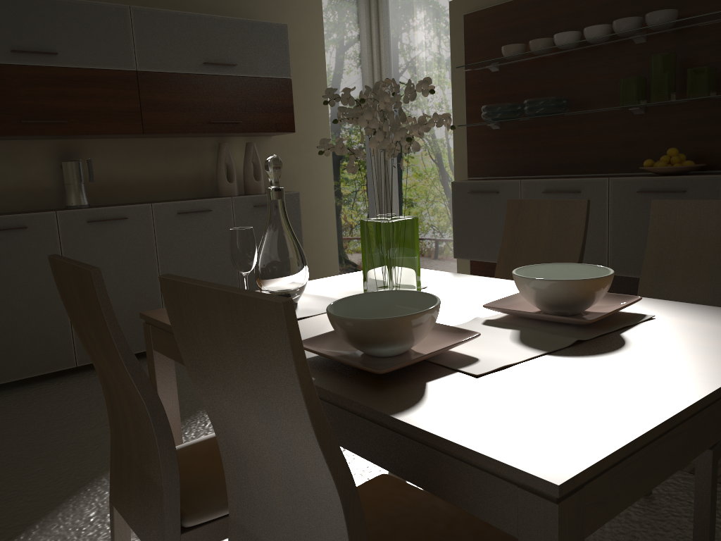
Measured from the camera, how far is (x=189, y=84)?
4160mm

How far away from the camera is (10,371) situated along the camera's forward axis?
3647 mm

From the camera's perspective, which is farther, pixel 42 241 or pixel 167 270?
pixel 167 270

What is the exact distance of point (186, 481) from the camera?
144cm

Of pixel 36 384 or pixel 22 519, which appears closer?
pixel 22 519

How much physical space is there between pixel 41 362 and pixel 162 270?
3.00 ft

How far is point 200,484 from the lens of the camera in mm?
1424

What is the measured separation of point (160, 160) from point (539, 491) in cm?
414

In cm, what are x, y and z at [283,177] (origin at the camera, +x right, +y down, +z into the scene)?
(-63, -75, 507)

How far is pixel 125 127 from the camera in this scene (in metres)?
3.93

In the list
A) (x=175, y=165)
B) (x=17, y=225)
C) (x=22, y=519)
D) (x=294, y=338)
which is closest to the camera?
(x=294, y=338)

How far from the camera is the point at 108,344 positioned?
123 centimetres

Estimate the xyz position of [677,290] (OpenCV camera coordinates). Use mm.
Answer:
(986, 62, 1941)

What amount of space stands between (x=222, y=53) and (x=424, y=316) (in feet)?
11.9

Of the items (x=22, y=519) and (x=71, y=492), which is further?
(x=71, y=492)

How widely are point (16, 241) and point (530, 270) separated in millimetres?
3153

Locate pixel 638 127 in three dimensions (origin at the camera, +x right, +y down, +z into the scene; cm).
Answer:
(168, -86, 376)

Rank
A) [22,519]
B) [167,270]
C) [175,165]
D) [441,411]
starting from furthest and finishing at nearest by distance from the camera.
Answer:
[175,165]
[167,270]
[22,519]
[441,411]

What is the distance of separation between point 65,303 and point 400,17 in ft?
15.4

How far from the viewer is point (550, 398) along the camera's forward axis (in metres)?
1.01

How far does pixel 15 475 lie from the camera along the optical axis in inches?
101

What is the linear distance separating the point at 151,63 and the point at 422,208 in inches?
101

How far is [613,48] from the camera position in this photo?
382 cm
